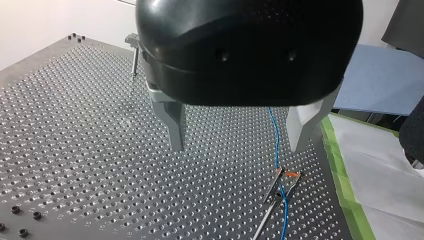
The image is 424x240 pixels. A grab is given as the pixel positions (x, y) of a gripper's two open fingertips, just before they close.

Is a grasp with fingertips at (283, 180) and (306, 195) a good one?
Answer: Yes

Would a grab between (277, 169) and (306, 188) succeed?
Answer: No

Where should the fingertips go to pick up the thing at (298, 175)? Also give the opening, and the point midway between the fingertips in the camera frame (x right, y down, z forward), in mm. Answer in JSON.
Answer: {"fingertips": [[289, 182], [301, 189]], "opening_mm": 28, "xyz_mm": [163, 116, 622]}

